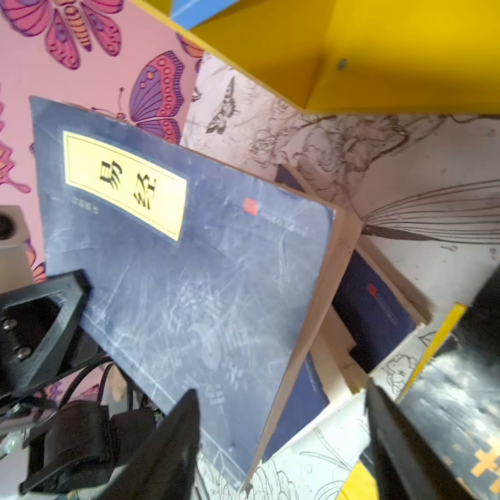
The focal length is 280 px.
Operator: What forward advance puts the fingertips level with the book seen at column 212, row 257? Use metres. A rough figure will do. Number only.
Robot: 0.05
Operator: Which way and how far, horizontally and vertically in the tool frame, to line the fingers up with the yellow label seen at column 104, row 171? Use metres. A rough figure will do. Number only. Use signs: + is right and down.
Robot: -0.10, -0.05
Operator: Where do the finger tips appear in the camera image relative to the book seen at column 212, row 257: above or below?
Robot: below
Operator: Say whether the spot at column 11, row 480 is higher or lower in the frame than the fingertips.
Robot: lower
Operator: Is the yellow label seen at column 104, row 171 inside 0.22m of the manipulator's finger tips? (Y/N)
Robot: Y
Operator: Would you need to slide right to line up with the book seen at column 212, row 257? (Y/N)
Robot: N
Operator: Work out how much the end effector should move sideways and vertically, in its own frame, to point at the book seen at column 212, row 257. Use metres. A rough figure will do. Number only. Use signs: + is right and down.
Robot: -0.03, -0.02
